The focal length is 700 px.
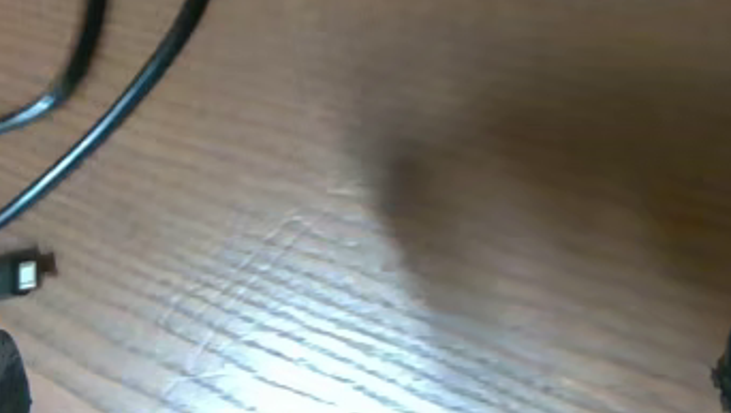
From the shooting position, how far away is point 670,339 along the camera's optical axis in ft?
0.491

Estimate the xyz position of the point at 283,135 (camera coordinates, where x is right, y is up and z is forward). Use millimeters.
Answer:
(-21, 18, 172)

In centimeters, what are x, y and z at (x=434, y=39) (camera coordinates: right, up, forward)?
(1.6, 4.0, 16.2)

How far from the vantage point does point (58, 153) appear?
19.0cm

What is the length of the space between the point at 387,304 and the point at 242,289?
3.7 cm

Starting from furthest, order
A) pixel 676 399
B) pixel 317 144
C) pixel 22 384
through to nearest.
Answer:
pixel 317 144 → pixel 676 399 → pixel 22 384

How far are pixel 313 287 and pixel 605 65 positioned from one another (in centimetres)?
8.5

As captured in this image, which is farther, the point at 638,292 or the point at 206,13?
the point at 206,13

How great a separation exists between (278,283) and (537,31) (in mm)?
86

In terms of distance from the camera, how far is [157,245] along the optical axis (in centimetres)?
18.2

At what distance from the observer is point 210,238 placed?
178 millimetres

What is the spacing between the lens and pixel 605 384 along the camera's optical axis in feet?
0.503

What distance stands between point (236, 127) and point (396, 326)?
0.063 m

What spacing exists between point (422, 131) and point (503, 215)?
0.088 feet

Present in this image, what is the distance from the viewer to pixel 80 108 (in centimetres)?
18.8

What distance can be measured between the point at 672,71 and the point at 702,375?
0.064 m

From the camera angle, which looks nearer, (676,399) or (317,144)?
(676,399)

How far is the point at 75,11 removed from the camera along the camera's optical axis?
0.619 ft

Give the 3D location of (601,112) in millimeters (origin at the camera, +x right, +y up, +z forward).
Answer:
(52, 21, 152)

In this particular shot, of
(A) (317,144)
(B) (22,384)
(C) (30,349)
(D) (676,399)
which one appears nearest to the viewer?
(B) (22,384)

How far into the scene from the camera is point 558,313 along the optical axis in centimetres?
15.6

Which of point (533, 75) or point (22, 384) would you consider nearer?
point (22, 384)

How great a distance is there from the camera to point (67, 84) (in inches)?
7.42
